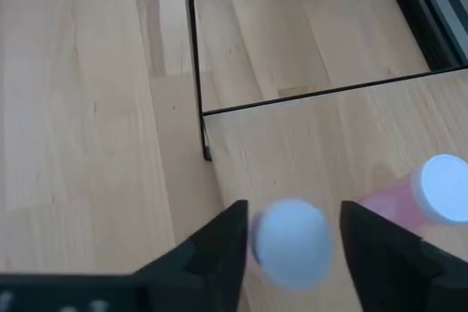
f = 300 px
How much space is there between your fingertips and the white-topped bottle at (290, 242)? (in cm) 1.1 cm
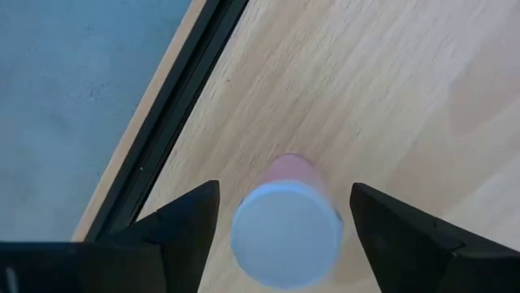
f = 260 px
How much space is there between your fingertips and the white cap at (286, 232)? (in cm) 4.6 cm
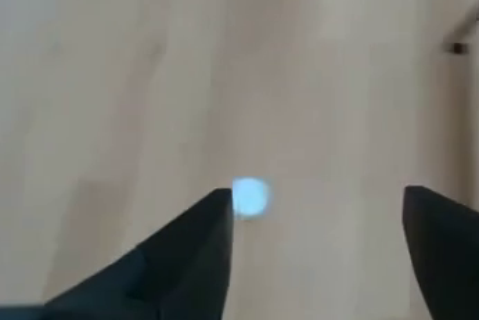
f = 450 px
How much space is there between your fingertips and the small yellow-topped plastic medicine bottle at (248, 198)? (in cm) 20.1 cm
